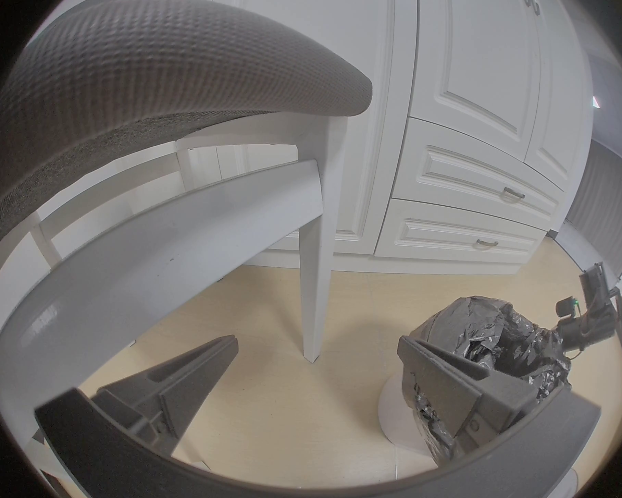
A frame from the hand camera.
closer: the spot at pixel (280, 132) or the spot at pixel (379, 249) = The spot at pixel (280, 132).
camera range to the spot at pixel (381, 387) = 30 cm.
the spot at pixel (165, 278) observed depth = 6 cm.
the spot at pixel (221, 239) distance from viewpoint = 7 cm.
